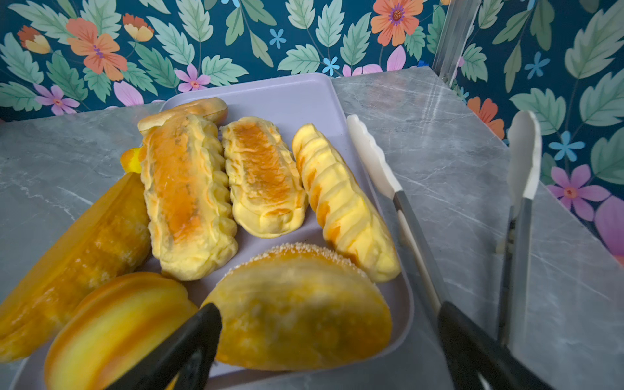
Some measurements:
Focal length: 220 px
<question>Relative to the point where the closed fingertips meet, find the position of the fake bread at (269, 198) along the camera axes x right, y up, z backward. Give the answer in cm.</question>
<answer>(-4.6, 4.3, -8.7)</answer>
